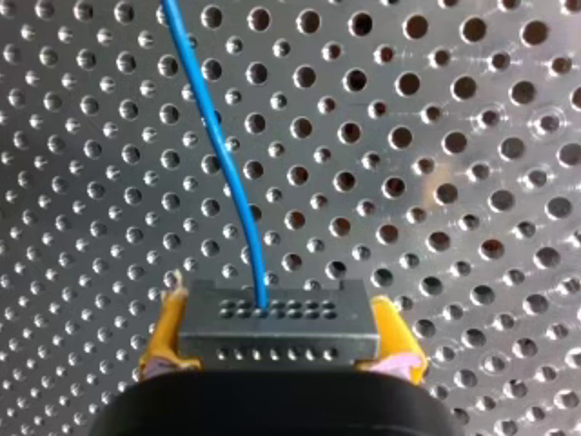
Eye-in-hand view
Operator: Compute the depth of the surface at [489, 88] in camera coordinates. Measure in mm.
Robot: 203 mm
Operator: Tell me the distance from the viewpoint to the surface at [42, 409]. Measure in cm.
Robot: 32.0 cm
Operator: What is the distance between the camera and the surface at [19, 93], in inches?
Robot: 10.2 in
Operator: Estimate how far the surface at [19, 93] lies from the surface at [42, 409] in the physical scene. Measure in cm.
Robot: 18.5 cm
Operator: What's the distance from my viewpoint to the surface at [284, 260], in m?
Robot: 0.247 m
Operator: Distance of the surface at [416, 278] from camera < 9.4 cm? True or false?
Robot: False
